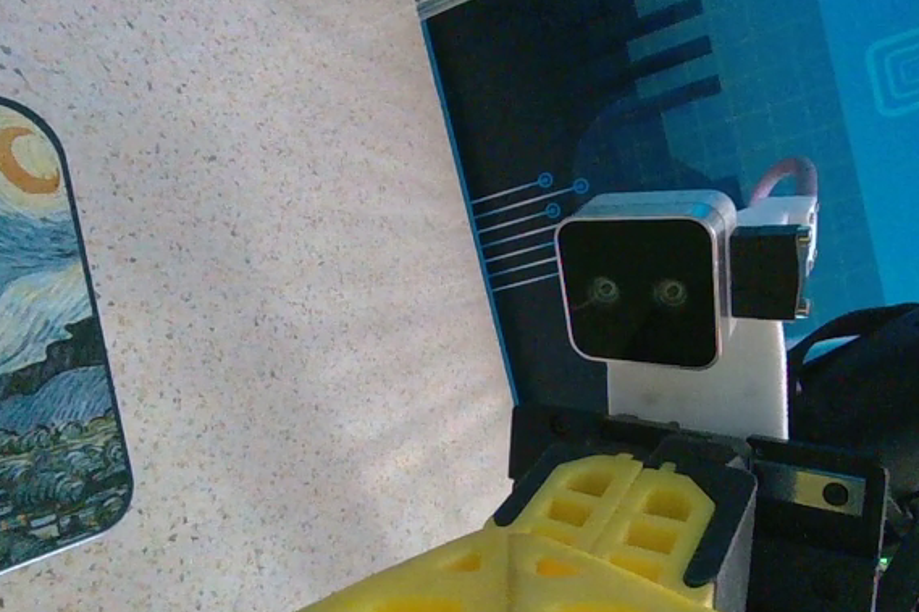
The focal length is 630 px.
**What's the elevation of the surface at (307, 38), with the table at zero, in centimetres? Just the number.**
0.0

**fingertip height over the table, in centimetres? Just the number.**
21.3

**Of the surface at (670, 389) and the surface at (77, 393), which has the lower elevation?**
surface at (77, 393)

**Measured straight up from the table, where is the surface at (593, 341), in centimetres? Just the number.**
21.5

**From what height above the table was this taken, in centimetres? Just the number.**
25.0

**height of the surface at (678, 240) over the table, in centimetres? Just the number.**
24.4

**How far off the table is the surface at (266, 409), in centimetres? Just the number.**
0.0

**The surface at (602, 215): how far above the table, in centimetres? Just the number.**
22.7

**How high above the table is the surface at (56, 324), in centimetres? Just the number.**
7.5

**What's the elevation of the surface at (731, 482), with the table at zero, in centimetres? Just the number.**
24.3

